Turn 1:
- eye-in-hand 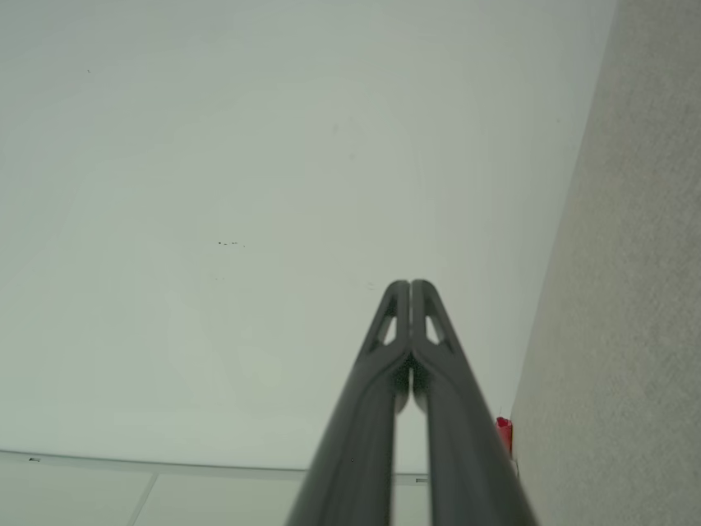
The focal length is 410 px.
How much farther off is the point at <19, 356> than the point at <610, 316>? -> 705 mm.
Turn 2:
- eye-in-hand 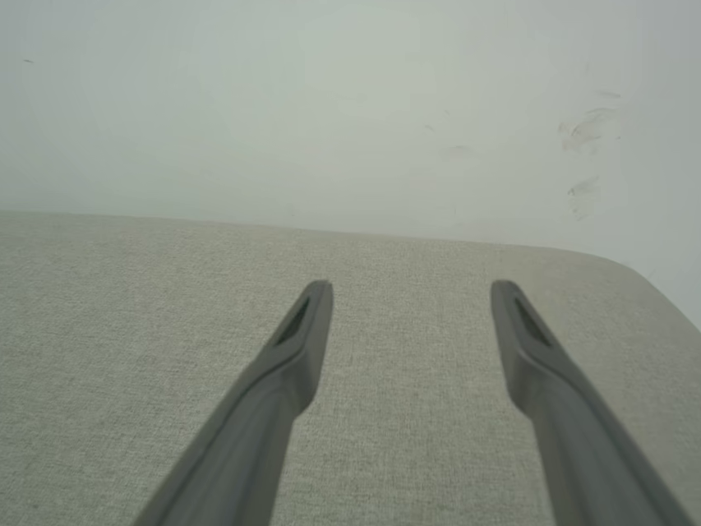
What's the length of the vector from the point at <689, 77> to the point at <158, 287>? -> ~735 mm
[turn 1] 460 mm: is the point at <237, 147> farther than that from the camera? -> yes
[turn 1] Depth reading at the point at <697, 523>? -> That's 169 mm.
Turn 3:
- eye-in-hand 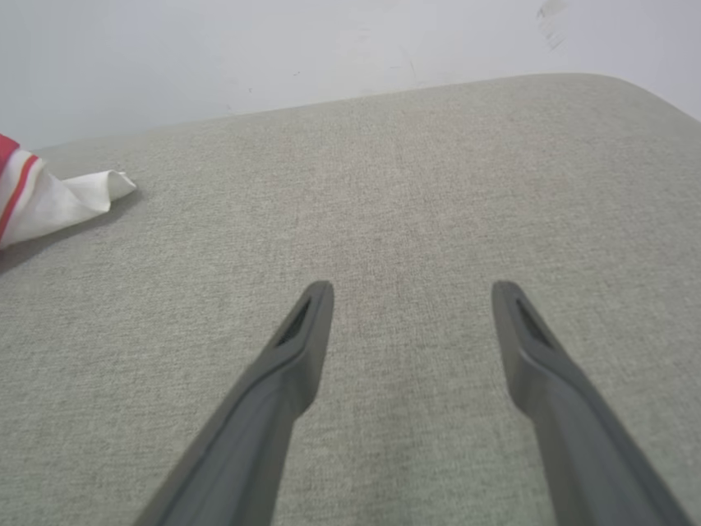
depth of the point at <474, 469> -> That's 129 mm.
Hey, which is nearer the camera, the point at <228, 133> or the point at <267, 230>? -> The point at <267, 230> is nearer the lens.
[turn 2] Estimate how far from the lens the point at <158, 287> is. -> Around 365 mm.
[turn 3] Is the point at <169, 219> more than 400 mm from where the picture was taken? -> no
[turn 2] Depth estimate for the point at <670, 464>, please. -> Approximately 209 mm.
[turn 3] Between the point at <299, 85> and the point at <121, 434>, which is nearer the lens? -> The point at <121, 434>, by the look of it.
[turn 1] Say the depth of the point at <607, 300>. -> It's about 265 mm away.
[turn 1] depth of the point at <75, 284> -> Estimated at 839 mm.
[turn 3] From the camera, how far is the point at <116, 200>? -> That's 292 mm.
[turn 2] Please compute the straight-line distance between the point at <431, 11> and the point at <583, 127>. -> Approximately 280 mm.
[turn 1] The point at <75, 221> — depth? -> Roughly 754 mm.
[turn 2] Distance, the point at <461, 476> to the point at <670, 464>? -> About 130 mm apart.
